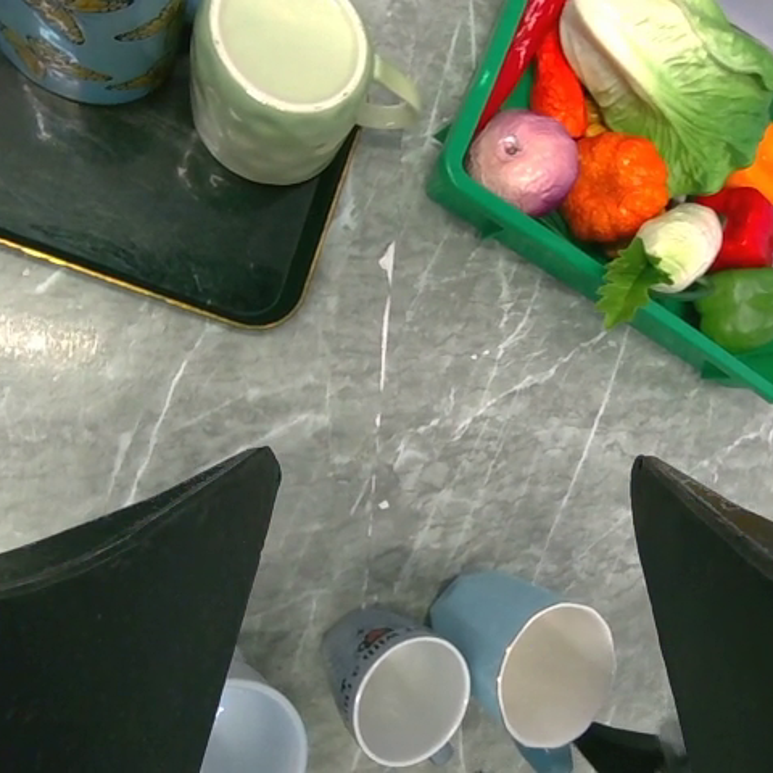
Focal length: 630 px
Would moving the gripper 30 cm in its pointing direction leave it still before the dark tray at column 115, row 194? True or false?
False.
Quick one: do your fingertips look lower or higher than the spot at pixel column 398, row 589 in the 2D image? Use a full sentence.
In the 2D image, the fingertips appear higher than the spot at pixel column 398, row 589.
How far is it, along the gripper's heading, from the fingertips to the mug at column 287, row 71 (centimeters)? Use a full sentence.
The remaining forward travel before the fingers are even with the mug at column 287, row 71 is 21.8 cm.
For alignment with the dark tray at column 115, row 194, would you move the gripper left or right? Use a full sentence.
Relative to the end effector, the dark tray at column 115, row 194 falls on the left.
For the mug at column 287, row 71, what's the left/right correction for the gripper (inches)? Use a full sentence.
I need to move sideways to line up with the mug at column 287, row 71, and the move is 3.3 in to the left.
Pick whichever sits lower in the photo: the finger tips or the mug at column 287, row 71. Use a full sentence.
In the photo, the finger tips appear lower than the mug at column 287, row 71.
